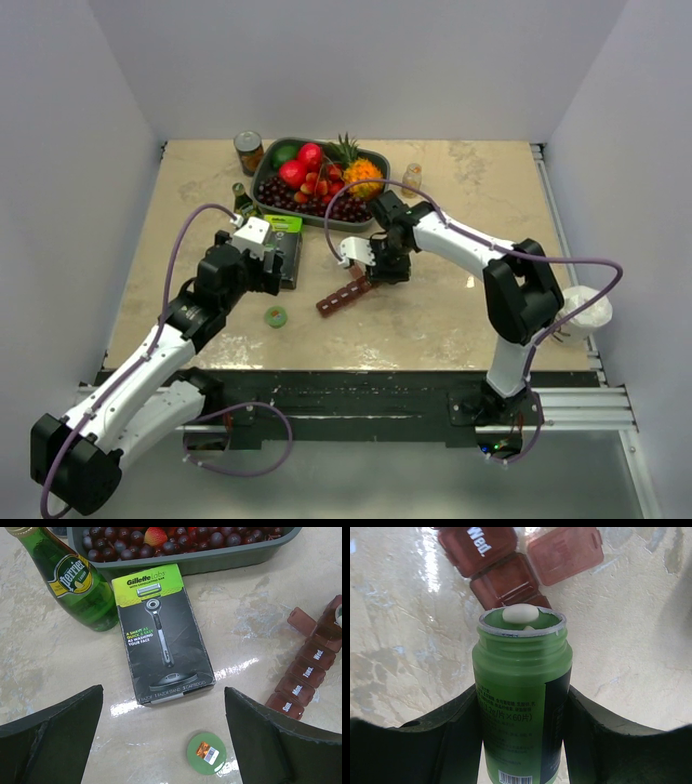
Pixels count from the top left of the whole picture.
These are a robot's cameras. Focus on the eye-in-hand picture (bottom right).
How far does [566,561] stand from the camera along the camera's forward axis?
0.401ft

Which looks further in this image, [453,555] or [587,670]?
[587,670]

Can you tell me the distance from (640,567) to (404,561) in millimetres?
167

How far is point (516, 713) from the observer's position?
9.3 cm

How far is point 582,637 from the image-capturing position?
0.600ft

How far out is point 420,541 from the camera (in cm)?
13.2

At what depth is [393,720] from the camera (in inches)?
8.47

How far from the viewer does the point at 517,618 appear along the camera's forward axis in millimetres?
108

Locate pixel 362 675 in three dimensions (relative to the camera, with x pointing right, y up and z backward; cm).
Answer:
(-14.3, -1.5, -18.2)

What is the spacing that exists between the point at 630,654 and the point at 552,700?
5.44 inches

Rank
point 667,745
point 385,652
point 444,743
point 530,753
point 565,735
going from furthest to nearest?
point 385,652
point 565,735
point 530,753
point 444,743
point 667,745

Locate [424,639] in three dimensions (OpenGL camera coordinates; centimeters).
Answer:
(-8.2, 1.6, -16.9)

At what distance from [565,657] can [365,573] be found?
0.145 metres

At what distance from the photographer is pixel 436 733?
0.060 m

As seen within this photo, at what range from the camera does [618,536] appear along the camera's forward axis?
14.2cm

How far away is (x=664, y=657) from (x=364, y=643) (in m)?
0.269

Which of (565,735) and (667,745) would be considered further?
(565,735)
